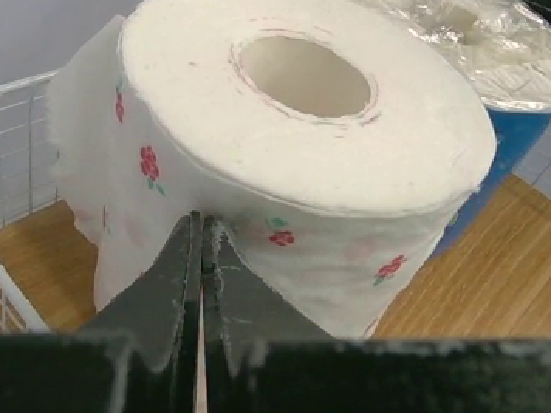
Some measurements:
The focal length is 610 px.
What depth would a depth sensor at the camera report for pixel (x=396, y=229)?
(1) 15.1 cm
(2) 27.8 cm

1

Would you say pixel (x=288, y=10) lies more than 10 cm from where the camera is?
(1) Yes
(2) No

1

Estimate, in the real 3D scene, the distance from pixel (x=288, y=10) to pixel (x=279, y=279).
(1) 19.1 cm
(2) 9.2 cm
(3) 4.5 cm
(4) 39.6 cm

2

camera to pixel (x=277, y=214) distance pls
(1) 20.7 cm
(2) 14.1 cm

2

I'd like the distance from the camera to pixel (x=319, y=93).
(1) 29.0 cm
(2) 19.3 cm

2

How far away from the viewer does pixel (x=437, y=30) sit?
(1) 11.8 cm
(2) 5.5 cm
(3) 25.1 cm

3

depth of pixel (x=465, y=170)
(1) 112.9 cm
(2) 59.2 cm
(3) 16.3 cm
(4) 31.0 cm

3

